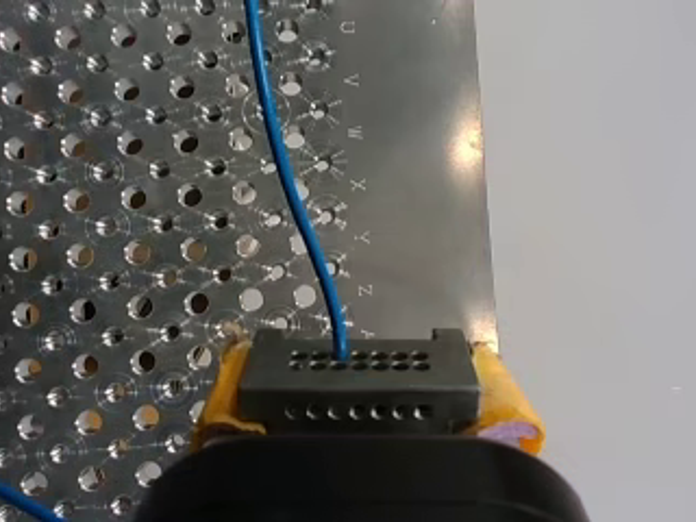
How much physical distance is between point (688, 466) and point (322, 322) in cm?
15.7

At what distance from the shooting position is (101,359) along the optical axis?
23.8cm

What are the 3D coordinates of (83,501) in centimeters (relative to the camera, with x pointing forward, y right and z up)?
(23.4, -9.5, -8.6)

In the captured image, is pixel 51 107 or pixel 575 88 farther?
pixel 575 88

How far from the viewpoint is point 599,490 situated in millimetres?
256

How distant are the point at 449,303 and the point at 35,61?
17.7cm

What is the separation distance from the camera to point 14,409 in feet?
0.767

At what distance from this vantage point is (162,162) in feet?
0.803

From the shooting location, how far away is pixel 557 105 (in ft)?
0.863

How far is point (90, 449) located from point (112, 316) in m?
0.048

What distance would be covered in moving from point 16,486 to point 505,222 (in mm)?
205

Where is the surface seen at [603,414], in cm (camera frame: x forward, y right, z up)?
(25.7, 10.1, -6.0)

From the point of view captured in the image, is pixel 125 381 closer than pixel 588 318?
Yes

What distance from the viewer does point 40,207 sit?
0.240 metres

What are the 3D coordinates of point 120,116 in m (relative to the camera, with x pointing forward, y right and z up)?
(0.244, -0.084, 0.053)

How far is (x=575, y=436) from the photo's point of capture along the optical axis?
0.256 metres

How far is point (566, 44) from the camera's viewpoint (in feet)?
0.870

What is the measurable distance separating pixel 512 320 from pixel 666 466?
0.279ft

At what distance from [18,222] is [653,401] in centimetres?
25.1

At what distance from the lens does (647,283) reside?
26.2 cm
